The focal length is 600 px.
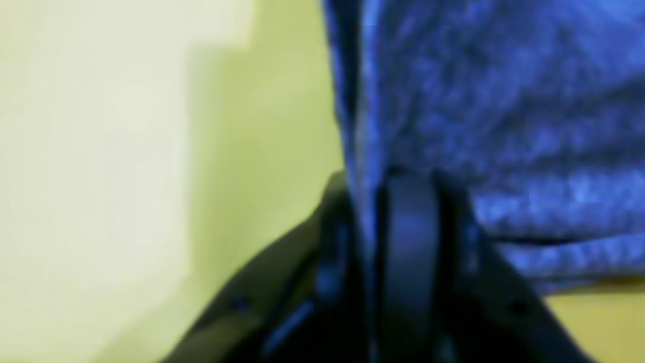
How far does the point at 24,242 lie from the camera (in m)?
0.144

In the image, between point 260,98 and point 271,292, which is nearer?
point 271,292

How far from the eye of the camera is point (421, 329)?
0.305 feet

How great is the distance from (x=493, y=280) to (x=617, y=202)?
0.266ft

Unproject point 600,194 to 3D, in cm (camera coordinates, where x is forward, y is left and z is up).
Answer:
(15.0, -7.3, -0.3)

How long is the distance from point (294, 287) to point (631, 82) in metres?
0.111

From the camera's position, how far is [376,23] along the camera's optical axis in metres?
0.125

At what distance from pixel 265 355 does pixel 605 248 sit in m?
0.109

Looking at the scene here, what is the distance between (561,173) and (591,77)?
0.98 inches

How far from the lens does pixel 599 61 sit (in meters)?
0.149

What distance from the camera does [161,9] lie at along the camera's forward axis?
15.0 centimetres

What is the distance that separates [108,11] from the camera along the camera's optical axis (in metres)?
0.148

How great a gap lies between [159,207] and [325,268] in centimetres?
6.9

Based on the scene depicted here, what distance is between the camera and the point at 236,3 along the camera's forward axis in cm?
15.2

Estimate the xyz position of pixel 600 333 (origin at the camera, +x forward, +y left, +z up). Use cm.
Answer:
(16.1, -8.0, -4.4)

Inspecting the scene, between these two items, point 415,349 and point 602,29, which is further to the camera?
point 602,29

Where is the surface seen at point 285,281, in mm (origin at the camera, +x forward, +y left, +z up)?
(91, 5, -15)

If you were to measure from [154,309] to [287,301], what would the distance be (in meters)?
0.070

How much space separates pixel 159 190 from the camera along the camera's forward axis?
0.485 feet

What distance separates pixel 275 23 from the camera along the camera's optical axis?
6.03 inches
